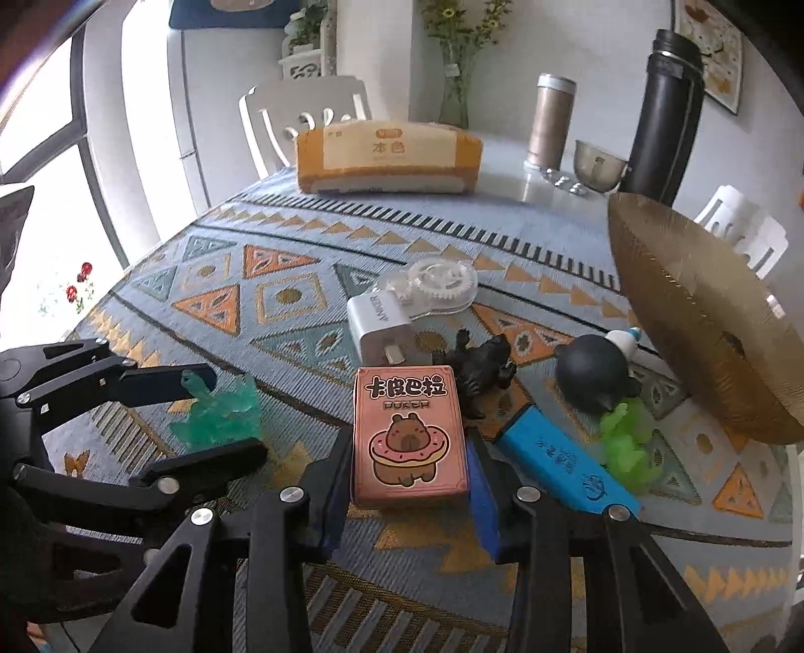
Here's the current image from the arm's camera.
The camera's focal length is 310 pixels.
If the green toy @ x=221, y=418 is going to bump into the white charger by moving sideways, it has to move which way in the picture, left or right?
right
If the white charger shifted slightly left in the frame, would the horizontal distance between the white charger and the green toy shrink?
yes
